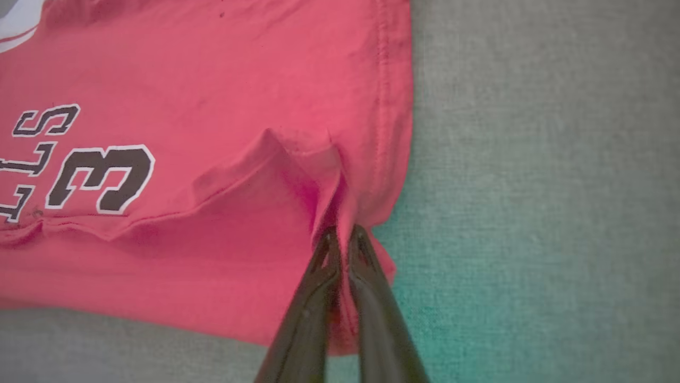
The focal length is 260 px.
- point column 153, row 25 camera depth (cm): 17.2
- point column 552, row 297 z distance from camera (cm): 10.6
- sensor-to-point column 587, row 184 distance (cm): 10.8
